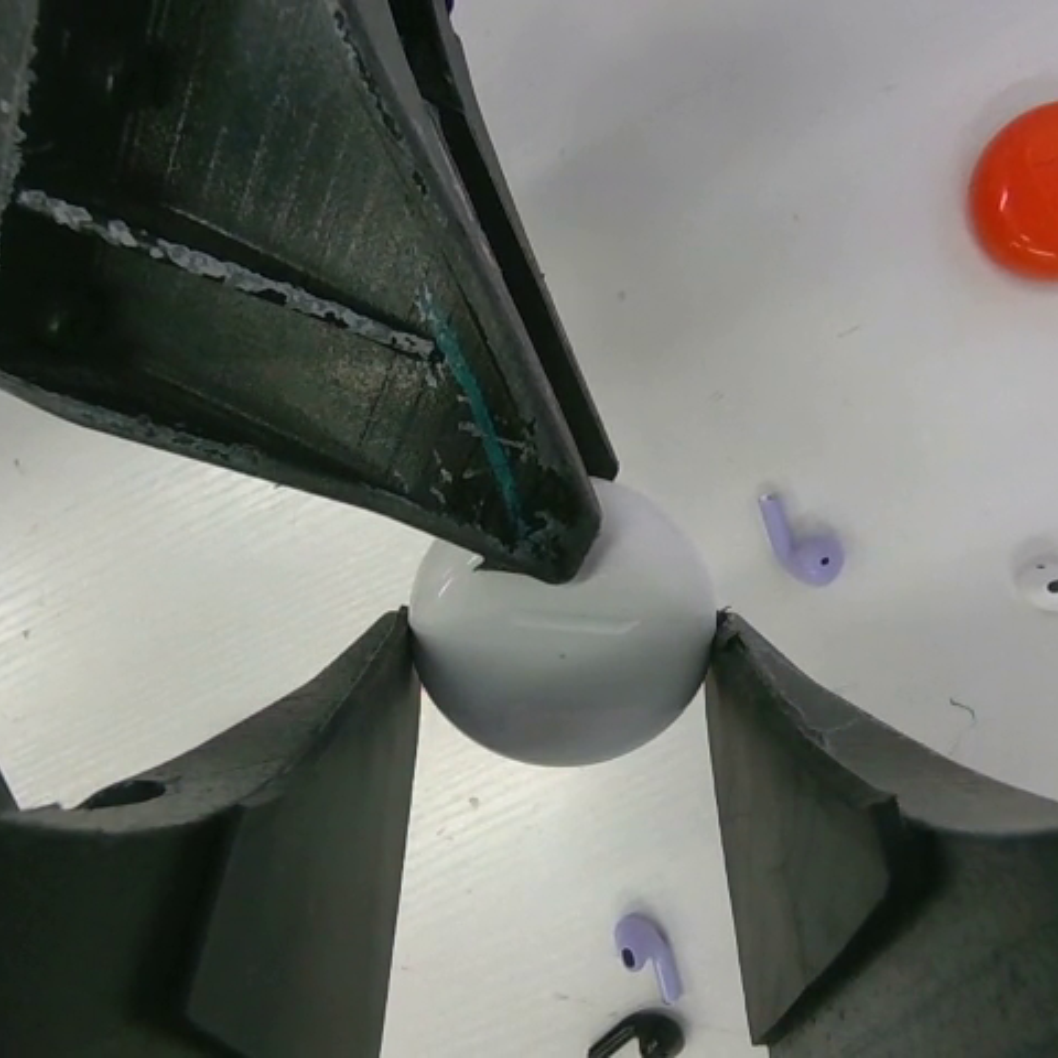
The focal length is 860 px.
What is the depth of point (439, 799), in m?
0.29
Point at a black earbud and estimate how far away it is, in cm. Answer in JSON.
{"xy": [633, 1026], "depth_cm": 27.9}
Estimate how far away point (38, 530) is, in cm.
29.4
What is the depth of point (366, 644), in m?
0.12
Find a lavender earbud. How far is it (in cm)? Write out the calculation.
Position in the image: (644, 946)
Opposite edges: (624, 917), (675, 1002)
Size in the image = √((675 - 624)² + (1002 - 917)²) = 99 px
Actual size ≈ 3.3 cm
Depth = focal length × actual size / size in the image = 860 × 3.3 / 99 = 28.7 cm
